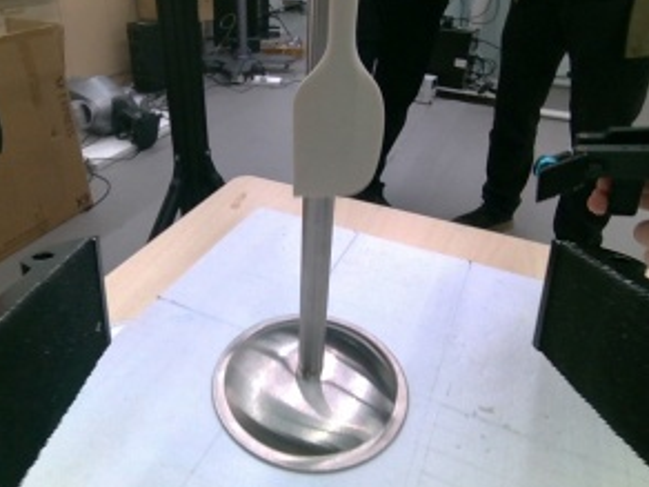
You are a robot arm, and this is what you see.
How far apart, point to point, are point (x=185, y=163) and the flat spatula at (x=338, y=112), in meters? 1.23
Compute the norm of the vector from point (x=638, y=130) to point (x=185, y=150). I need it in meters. 1.20
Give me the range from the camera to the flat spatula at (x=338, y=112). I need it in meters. 0.24
